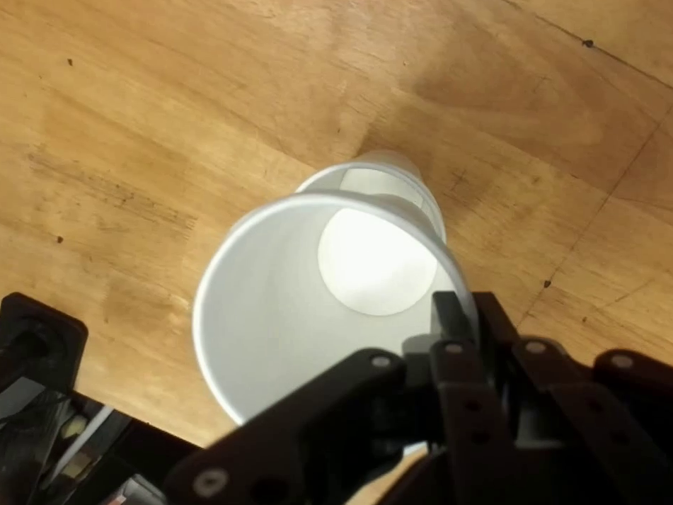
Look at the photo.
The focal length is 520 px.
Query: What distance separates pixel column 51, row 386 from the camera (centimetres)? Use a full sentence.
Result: The estimated depth of pixel column 51, row 386 from the camera is 50.0 centimetres.
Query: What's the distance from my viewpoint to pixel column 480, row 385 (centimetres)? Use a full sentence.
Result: Along the camera's viewing axis, pixel column 480, row 385 is 10.4 centimetres out.
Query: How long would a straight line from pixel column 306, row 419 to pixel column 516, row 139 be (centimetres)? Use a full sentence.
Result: The direct distance between pixel column 306, row 419 and pixel column 516, row 139 works out to 29.5 centimetres.
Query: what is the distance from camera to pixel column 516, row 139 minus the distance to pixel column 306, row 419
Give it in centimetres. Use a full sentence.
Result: Pixel column 516, row 139 sits deeper in the scene than pixel column 306, row 419, by 24.4 centimetres.
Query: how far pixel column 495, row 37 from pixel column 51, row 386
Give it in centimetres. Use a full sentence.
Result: Measured point to point, pixel column 495, row 37 and pixel column 51, row 386 are 48.1 centimetres apart.
